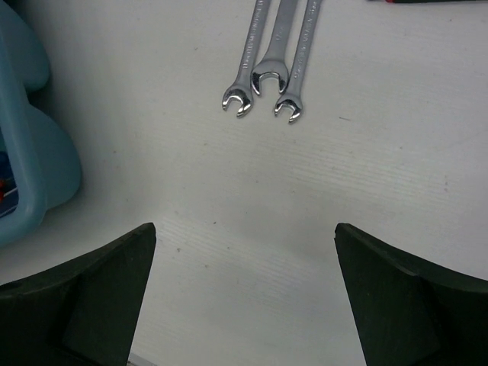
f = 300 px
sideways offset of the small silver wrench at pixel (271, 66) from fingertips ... 2.6cm right
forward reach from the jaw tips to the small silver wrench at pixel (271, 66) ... 18.1cm
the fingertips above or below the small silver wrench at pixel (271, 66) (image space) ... below
